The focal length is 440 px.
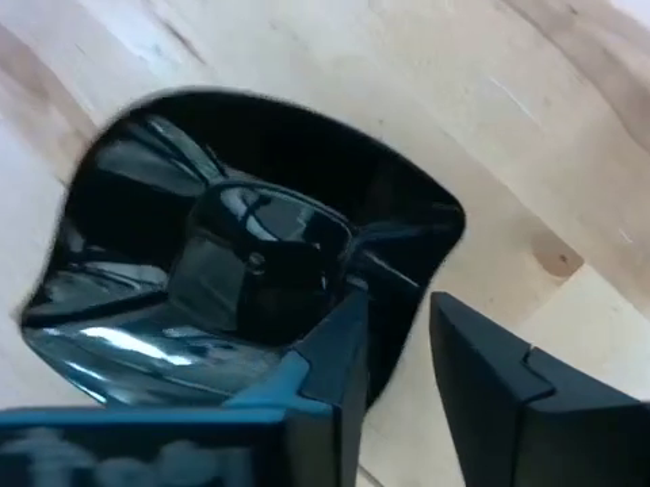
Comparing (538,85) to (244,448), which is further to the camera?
(538,85)

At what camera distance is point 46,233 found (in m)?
0.14

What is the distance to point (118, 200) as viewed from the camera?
13.3cm

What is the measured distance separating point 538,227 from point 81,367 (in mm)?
138

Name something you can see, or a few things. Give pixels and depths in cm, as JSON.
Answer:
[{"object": "mini plate", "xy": [240, 277], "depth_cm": 12.6}]

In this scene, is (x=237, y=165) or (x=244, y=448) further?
(x=237, y=165)

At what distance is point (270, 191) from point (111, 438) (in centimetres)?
9.2

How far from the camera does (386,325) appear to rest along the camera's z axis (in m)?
0.12

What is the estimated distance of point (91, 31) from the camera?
0.14 metres

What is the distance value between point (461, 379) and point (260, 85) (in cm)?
9.4

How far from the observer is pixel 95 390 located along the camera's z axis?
13.8 centimetres

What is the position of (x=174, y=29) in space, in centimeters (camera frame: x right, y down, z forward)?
(-4.3, -6.1, 13.0)

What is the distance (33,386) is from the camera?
14.8 centimetres

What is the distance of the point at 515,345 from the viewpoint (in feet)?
0.24

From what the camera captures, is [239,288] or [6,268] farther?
[6,268]

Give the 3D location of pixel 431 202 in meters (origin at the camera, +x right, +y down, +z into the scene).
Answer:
(0.029, -0.011, 0.117)

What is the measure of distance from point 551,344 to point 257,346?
0.08 meters

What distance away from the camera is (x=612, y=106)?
0.11 meters
